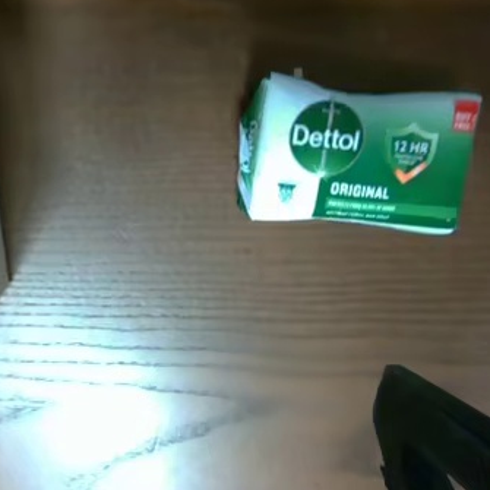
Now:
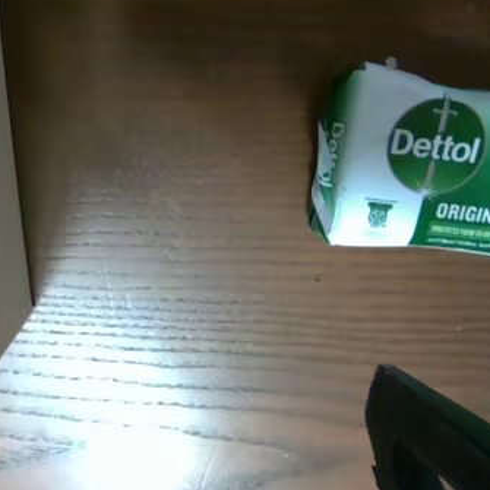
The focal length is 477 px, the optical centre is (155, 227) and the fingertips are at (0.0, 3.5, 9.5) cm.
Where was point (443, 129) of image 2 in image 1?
[331, 124]
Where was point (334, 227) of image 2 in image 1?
[252, 204]
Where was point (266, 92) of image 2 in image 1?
[199, 98]
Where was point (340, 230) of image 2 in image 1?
[256, 206]
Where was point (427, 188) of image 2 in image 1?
[322, 171]
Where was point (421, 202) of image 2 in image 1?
[318, 182]
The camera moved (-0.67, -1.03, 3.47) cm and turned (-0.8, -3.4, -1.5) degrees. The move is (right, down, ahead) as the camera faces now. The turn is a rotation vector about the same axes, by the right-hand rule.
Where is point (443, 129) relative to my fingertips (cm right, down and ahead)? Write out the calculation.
In image 1: (331, 124)
Lens distortion: small
Without the rotation = (331, 124) rotated by (0.8, 3.4, 1.5) degrees = (367, 120)
Shift in x = 367 - 443 = -76 px
Pixels from centre = 367 - 155 = 212 px
Depth = (focal length · move right - pixels from centre · move ahead) / shift = (477 · (-0.67) - 212 · 3.47) / (-76) = (-319.59 - 735.64) / (-76) = -1055.23 / (-76) = 13.9 cm
Right of the camera = (x - centre x) · depth / focal length = (443 - 155) · 13.9 / 477 = 8.4 cm
Down from the camera = (y - centre y) · depth / focal length = (129 - 227) · 13.9 / 477 = -2.9 cm
From the fingertips = (right, down, depth) - fingertips = (8.4, -2.9, 13.9) - (0.0, 3.5, 9.5) = (8.4, -6.4, 4.4) cm
Is that point where the fingertips would close? no
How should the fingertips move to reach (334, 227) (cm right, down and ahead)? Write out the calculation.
In image 1: (252, 204)
Lens distortion: small
Without the rotation = (252, 204) rotated by (0.8, 3.4, 1.5) degrees = (283, 200)
Shift in x = 283 - 334 = -51 px
Pixels from centre = 283 - 155 = 128 px
Depth = (focal length · move right - pixels from centre · move ahead) / shift = (477 · (-0.67) - 128 · 3.47) / (-51) = (-319.59 - 444.16) / (-51) = -763.75 / (-51) = 15.0 cm
Right of the camera = (x - centre x) · depth / focal length = (334 - 155) · 15.0 / 477 = 5.6 cm
Down from the camera = (y - centre y) · depth / focal length = (227 - 227) · 15.0 / 477 = 0.0 cm
From the fingertips = (right, down, depth) - fingertips = (5.6, 0.0, 15.0) - (0.0, 3.5, 9.5) = (5.6, -3.5, 5.5) cm
Is that point where the fingertips would close? no
